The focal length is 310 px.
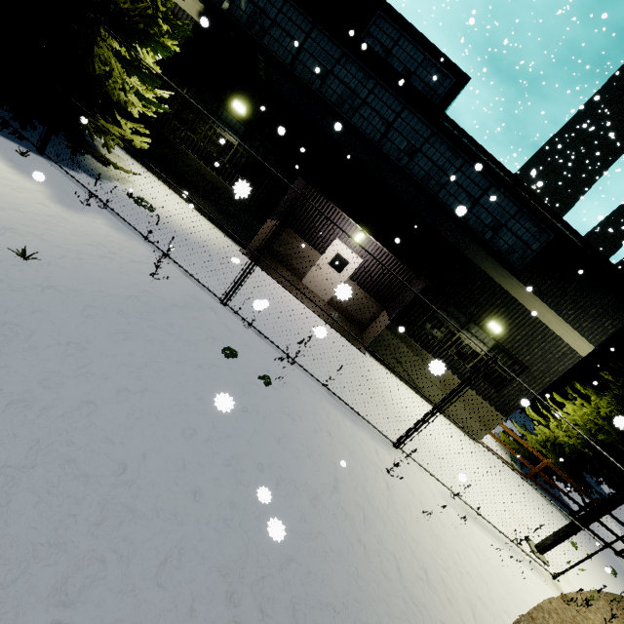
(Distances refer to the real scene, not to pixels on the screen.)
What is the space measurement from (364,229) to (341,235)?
8.72 feet

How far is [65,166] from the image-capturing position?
7500 mm

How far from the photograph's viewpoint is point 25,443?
274 cm

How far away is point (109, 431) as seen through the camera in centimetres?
331

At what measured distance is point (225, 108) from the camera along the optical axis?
11.0 m

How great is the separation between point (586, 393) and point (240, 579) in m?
16.7

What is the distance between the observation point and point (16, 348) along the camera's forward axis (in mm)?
3318

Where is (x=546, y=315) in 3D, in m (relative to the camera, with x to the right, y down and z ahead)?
(8.34, 0.12, 11.10)

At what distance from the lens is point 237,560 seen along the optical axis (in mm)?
3137

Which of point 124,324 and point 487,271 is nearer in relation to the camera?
point 124,324

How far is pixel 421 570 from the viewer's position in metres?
4.80

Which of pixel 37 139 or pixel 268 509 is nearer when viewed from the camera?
pixel 268 509

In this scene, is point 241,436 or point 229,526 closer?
point 229,526

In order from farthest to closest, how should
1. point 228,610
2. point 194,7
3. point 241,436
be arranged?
point 194,7, point 241,436, point 228,610

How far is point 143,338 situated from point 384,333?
911 cm

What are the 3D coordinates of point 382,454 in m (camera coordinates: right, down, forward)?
(1.54, 3.11, 6.80)

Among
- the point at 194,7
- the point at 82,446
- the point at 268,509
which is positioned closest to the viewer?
the point at 82,446

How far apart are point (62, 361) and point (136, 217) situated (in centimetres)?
544

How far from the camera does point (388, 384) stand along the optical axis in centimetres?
1099

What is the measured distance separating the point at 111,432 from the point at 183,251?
5.83m

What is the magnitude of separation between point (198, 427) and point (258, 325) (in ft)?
12.6

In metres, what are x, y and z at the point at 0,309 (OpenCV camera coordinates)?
(-3.53, -0.03, 3.54)

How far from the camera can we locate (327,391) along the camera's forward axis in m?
7.39
